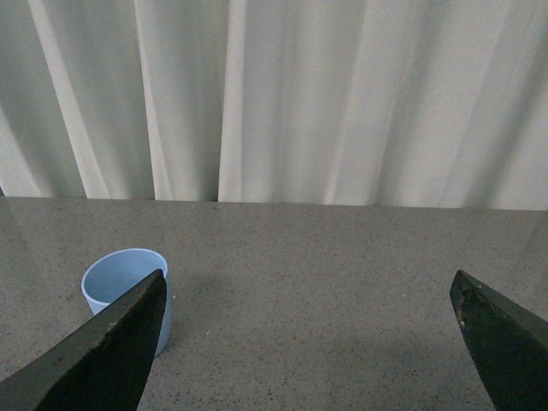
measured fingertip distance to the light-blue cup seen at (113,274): 0.319 metres
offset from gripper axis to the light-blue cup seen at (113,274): left by 0.179 metres, down by 0.170 metres
